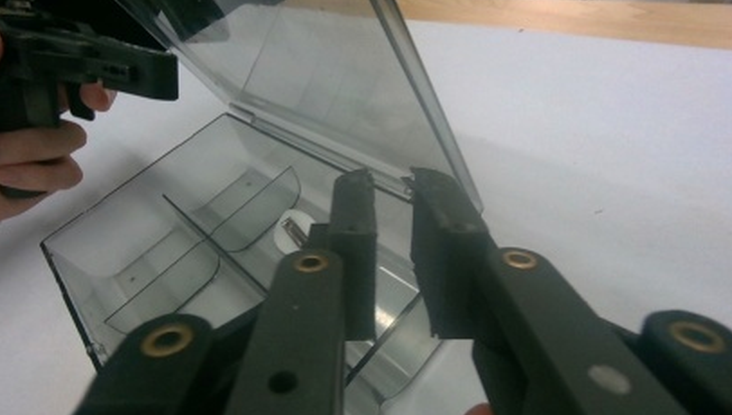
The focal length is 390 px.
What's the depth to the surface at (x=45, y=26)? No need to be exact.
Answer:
The depth is 22 cm.
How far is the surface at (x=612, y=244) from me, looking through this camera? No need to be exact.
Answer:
17 cm or so.
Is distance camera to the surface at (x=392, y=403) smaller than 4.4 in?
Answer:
No
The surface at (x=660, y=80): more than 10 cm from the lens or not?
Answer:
Yes
